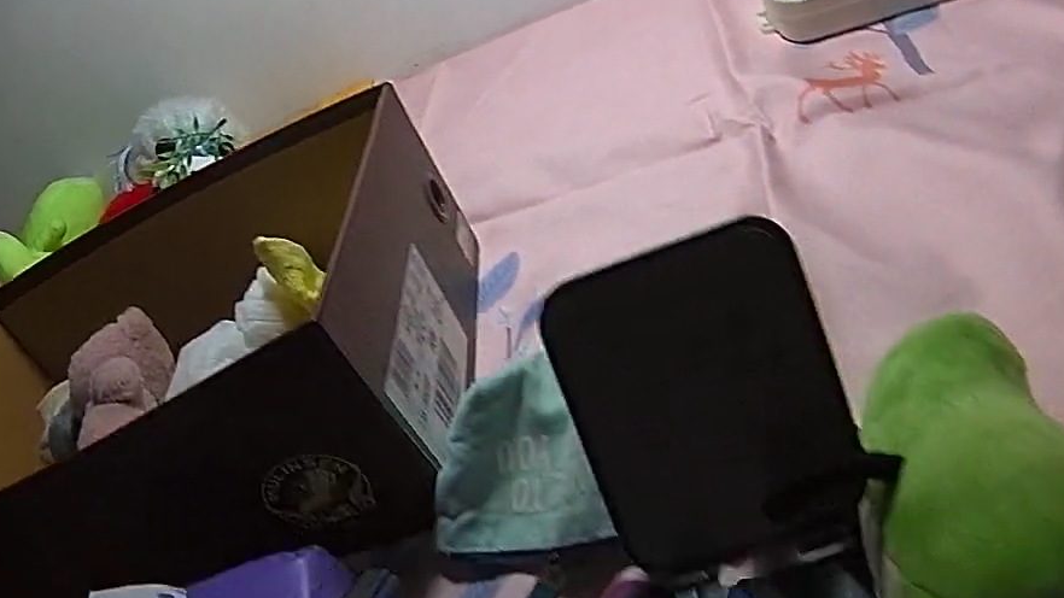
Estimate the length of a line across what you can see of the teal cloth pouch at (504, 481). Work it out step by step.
True span ≈ 6.6 cm
Edges: (468, 388), (532, 553)
Apparent span = √((532 − 468)² + (553 − 388)²) = 177 px
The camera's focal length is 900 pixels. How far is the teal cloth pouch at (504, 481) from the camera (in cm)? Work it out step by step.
Depth = focal length × true span / apparent span = 900 × 6.6 / 177 = 33.6 cm
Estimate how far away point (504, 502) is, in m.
0.34
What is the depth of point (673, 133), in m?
0.51
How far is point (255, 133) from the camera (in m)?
0.76
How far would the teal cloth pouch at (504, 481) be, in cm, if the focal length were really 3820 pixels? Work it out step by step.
Depth = focal length × true span / apparent span = 3820 × 6.6 / 177 = 142.4 cm
